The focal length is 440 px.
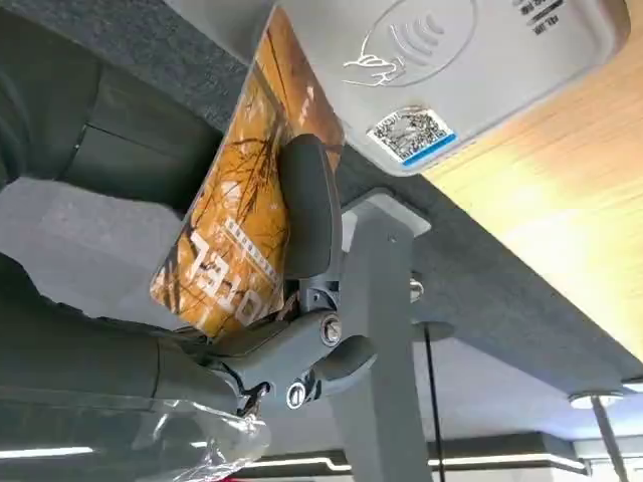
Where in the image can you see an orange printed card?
(246,201)

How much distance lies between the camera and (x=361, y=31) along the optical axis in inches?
5.03

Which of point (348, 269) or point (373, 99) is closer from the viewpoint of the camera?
point (373, 99)

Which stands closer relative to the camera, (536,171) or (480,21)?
(480,21)

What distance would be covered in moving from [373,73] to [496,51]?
3.6 cm

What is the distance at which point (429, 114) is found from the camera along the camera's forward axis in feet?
0.503

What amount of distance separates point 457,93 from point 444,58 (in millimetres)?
15

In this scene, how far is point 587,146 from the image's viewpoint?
21.0 cm

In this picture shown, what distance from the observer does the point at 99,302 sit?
7.651ft

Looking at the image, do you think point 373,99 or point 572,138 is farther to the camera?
point 572,138

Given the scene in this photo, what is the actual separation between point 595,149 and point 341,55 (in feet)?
0.474

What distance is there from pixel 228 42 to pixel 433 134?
0.078 metres

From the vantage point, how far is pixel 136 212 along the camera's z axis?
1.686 meters

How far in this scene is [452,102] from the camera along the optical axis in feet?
0.490

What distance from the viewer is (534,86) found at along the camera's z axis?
14.4 centimetres

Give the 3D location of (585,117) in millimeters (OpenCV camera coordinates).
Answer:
(113, -53, 196)

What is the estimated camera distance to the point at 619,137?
0.676 ft

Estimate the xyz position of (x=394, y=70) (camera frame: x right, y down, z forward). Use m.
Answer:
(0.023, -0.054, 0.139)
